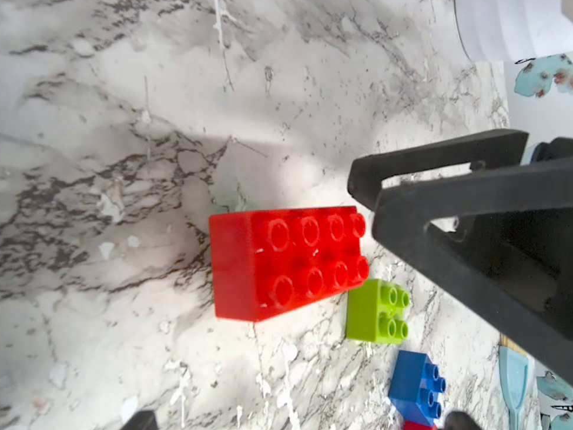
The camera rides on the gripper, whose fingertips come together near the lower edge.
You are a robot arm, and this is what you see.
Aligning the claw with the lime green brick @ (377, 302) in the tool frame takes 4.2 cm right and 5.2 cm down.
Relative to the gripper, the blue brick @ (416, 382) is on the right.
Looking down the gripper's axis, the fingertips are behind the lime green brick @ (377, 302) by 10.4 cm.
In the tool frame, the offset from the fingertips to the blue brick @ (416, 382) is 7.6 cm right, 12.2 cm down and 11.5 cm forward.
